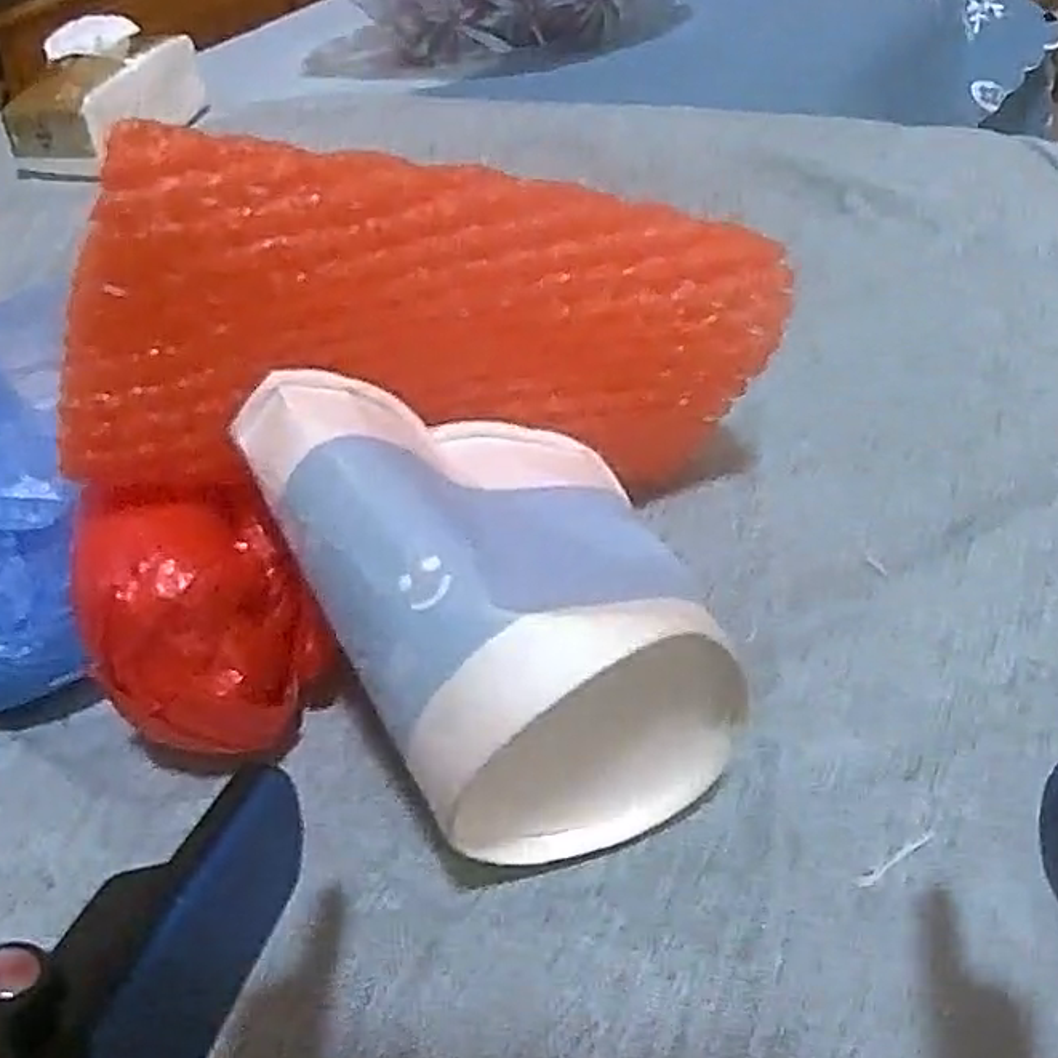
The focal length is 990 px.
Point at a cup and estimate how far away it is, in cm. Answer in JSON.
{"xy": [496, 585], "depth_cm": 12.8}
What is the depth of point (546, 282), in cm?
16.6
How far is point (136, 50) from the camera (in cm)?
46.5
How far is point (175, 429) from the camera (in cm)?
15.0
